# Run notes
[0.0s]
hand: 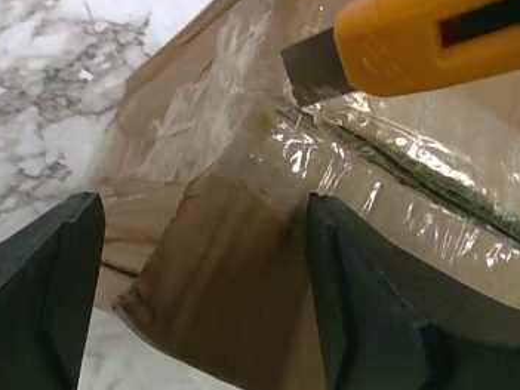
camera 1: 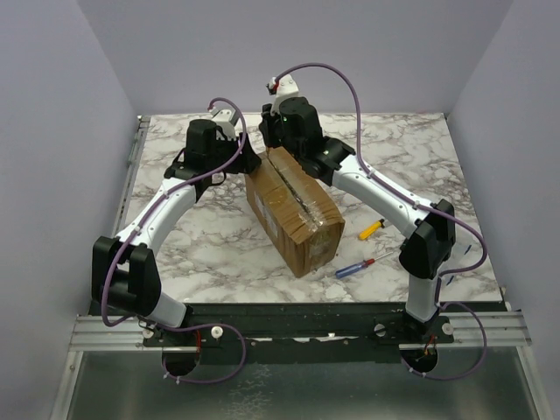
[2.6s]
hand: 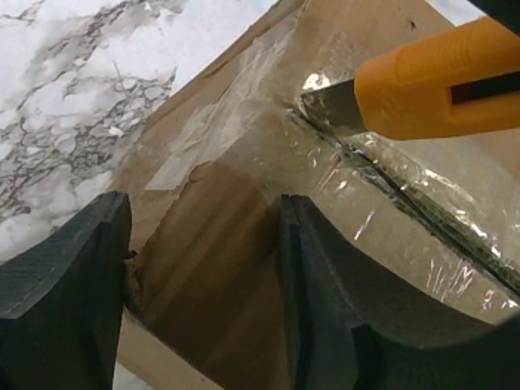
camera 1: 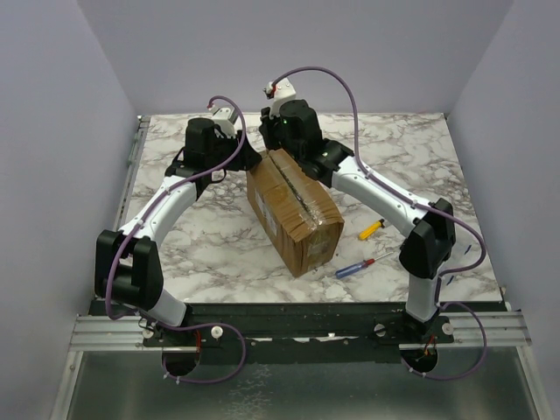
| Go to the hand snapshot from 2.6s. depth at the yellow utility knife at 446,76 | 117 mm |
